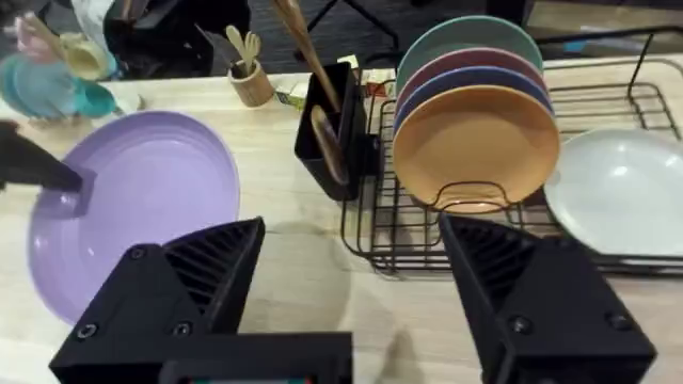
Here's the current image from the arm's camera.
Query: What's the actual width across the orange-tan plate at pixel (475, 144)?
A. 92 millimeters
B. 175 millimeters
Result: B
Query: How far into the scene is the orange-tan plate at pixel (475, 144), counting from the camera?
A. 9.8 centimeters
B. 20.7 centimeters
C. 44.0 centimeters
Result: C
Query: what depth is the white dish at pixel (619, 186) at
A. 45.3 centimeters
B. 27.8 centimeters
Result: A
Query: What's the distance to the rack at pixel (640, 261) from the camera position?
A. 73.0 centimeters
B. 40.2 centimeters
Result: B
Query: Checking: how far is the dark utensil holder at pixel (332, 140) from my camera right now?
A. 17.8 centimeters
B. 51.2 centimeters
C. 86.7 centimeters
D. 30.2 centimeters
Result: D
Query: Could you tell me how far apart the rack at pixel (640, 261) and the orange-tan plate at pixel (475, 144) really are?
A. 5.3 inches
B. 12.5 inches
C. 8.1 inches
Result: C
